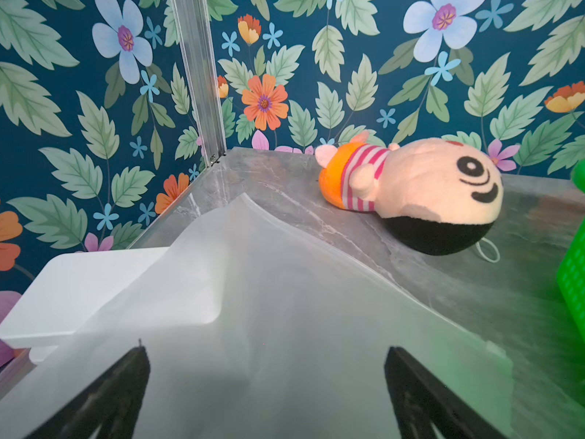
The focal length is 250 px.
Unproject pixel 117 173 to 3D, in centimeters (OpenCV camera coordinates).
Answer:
(-24.5, -6.0, 32.3)

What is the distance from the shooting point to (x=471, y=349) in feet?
0.644

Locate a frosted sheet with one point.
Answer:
(274, 285)

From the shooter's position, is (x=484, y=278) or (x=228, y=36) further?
(x=228, y=36)

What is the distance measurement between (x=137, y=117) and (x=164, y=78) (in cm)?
8.5

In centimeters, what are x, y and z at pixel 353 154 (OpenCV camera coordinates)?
(6.8, -6.8, 28.5)

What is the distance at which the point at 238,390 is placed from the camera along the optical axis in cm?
16.8

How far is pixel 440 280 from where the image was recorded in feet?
0.794

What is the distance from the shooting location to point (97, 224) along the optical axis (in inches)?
11.85

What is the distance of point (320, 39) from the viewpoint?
0.384 m

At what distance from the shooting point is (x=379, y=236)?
289 mm

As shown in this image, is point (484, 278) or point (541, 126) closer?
point (484, 278)

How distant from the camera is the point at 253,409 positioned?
0.160m

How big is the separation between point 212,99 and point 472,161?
425 mm

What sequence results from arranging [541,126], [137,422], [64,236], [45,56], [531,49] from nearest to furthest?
[137,422]
[45,56]
[64,236]
[531,49]
[541,126]

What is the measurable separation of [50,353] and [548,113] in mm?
612

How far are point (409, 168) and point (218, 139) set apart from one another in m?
0.391

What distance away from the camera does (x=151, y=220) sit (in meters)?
0.386
